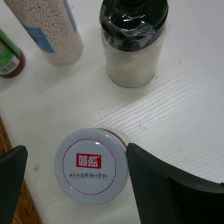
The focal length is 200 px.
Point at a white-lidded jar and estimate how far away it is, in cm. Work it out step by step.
Location: (92, 165)
Opposite edges: (90, 203), (93, 128)
Apparent size = sqrt((93 - 90)**2 + (203 - 128)**2) = 75 px
Physical size ~ 5.9 cm
Depth = focal length * physical size / apparent size = 200 * 5.9 / 75 = 15.7 cm
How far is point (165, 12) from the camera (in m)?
0.16
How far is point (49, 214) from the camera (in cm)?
25.1
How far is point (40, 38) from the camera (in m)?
0.23
